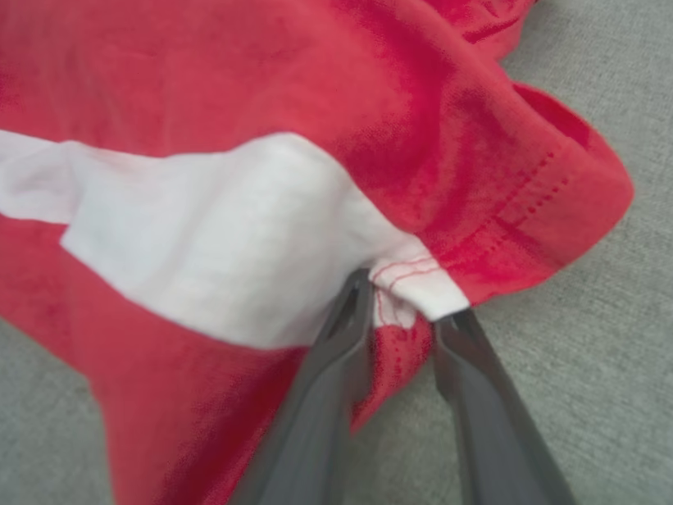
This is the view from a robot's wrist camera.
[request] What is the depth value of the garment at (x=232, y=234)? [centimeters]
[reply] Roughly 8.7 cm from the viewpoint.
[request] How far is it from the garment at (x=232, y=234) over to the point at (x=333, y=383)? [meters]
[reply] About 0.038 m.
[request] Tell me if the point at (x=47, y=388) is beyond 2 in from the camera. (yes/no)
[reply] Yes
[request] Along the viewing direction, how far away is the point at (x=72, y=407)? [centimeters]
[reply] Depth: 10.6 cm.
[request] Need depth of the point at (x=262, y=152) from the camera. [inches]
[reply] 3.5 in, roughly.
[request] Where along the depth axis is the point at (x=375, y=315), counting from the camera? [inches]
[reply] Around 3.5 in.
